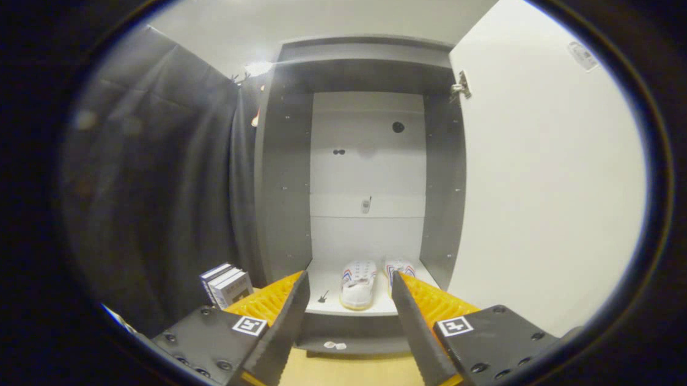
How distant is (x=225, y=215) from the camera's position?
71.4 cm

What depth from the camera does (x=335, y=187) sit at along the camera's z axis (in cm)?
60.0

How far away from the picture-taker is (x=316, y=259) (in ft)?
1.983

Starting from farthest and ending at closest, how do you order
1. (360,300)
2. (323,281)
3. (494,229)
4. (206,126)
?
(206,126), (323,281), (360,300), (494,229)

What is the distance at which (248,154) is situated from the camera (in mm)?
769

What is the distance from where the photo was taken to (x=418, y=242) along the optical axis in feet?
1.915

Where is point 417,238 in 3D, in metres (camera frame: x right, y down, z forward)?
(0.229, 0.165, 0.584)

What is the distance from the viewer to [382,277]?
48.6 centimetres

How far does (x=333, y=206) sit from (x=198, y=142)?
2.049 feet

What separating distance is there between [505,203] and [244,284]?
0.671 m

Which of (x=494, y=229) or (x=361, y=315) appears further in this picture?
(x=361, y=315)

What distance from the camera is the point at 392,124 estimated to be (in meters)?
0.571

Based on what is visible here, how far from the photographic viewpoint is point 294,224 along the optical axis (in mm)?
464

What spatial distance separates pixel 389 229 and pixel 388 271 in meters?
0.154

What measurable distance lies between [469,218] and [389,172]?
0.319 meters

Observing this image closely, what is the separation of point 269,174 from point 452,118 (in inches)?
15.55

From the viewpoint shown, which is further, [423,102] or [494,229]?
[423,102]

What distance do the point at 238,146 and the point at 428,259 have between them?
33.89 inches

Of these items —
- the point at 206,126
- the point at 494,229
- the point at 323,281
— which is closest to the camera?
the point at 494,229

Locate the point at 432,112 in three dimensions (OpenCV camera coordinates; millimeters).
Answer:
(244, -262, 479)

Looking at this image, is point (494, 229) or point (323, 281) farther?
point (323, 281)

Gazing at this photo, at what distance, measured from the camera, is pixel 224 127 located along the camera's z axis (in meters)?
0.734

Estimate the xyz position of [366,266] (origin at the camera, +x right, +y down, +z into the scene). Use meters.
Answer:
(0.056, 0.217, 0.481)
